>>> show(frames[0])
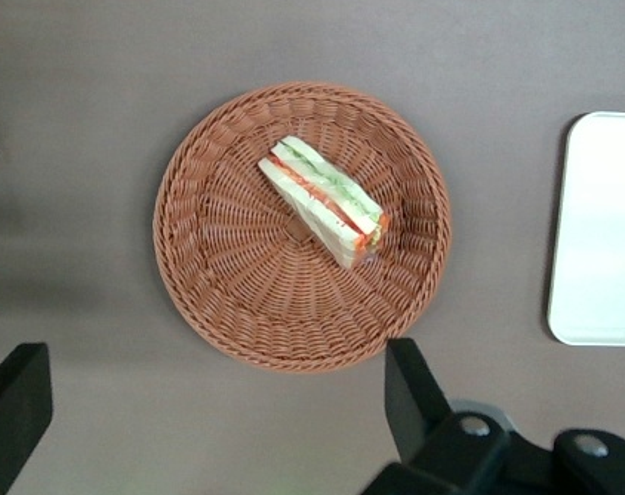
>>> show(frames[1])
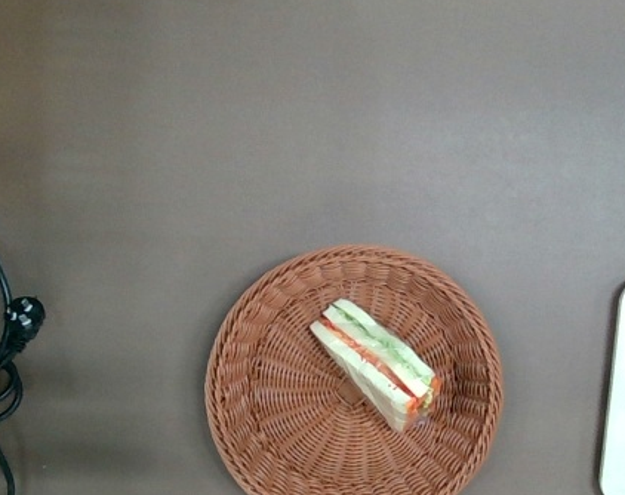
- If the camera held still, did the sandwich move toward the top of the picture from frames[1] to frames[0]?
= yes
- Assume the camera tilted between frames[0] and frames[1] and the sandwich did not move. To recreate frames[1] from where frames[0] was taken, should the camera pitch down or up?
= up
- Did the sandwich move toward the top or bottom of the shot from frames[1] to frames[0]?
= top
